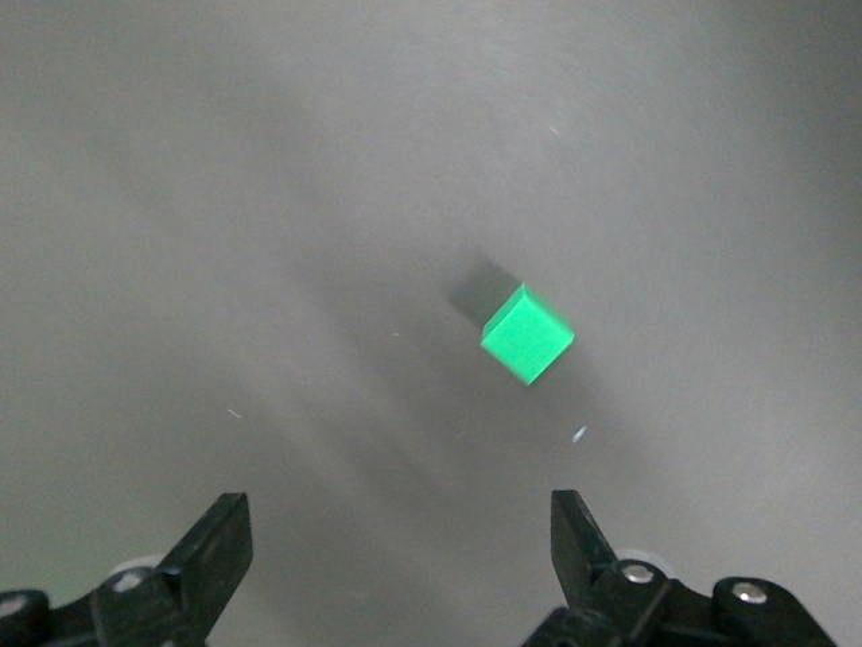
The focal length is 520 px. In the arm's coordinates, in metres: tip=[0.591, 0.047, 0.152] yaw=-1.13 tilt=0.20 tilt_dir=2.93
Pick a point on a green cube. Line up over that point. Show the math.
Green cube: at (525, 336)
Spot straight below the gripper: (449, 367)
Offset right in the picture: about 0.044 m
Offset up in the picture: about 0.029 m
Picture right, in the arm's axes = (cos(yaw), sin(yaw)) = (cos(-1.13), sin(-1.13)) = (0.427, -0.904)
Picture up, in the arm's axes = (-sin(yaw), cos(yaw)) = (0.904, 0.427)
Move = offset right * picture right + offset up * picture up = 0.044 * (0.427, -0.904) + 0.029 * (0.904, 0.427) = (0.045, -0.027) m
Goal = tip + move = (0.591, 0.047) + (0.045, -0.027) = (0.636, 0.020) m
Length of the move = sqrt(0.045^2 + (-0.027)^2) = 0.052 m
Lined up before the move (within 0.02 m)? 0.052 >= 0.02, so no
